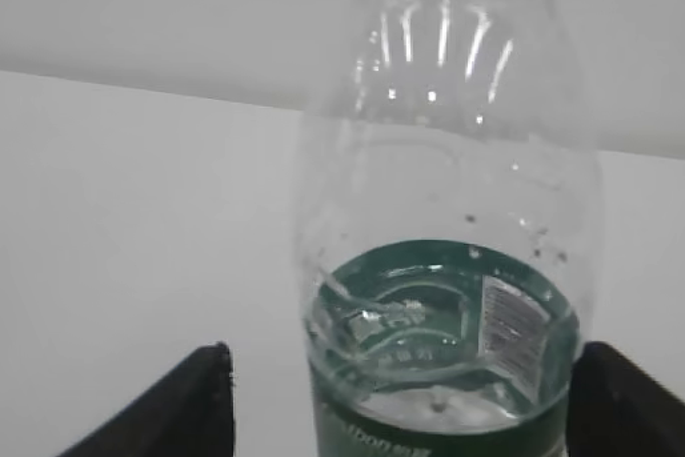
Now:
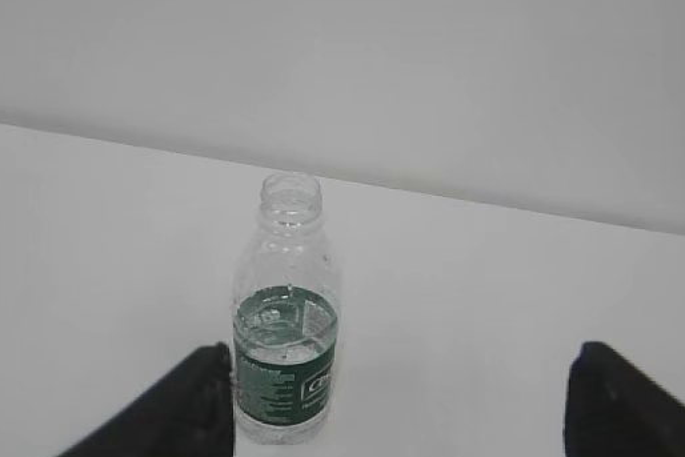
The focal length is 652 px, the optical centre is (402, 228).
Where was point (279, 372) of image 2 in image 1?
[425, 455]
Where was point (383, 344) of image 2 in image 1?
hidden
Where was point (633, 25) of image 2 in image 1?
out of view
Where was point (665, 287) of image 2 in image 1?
out of view
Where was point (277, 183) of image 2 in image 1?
out of view
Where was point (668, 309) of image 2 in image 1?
out of view
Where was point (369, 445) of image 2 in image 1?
out of view
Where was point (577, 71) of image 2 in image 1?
out of view
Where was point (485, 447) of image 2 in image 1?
out of view
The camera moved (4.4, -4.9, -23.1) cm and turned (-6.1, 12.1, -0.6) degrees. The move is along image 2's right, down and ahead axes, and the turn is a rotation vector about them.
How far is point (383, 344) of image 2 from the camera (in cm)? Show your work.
In image 1: hidden, so can't triangulate
Depth ~ 47.0 cm
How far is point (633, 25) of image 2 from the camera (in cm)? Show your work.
In image 1: out of view, so can't triangulate
Depth ~ 51.8 cm
